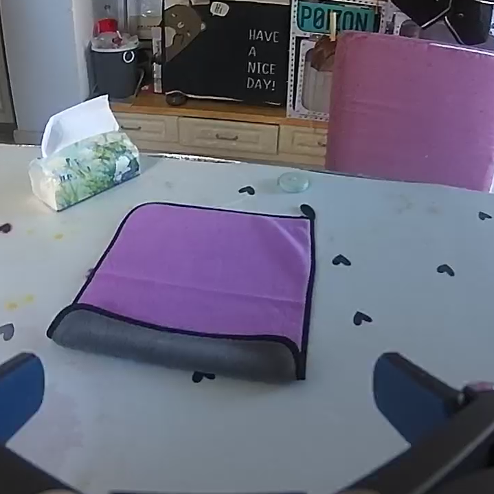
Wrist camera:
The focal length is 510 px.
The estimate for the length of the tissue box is 0.193 m.
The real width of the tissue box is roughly 0.091 m.
